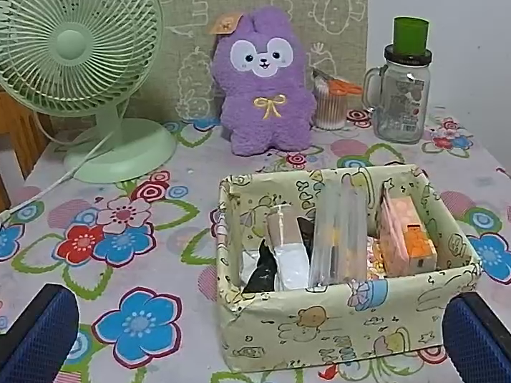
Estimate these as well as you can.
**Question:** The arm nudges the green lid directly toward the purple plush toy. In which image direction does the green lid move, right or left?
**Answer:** left

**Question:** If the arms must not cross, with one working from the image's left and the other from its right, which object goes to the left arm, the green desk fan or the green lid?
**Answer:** the green desk fan

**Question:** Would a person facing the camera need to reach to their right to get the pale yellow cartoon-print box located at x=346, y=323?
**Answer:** no

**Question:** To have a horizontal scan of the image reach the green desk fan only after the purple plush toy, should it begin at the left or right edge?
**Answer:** right

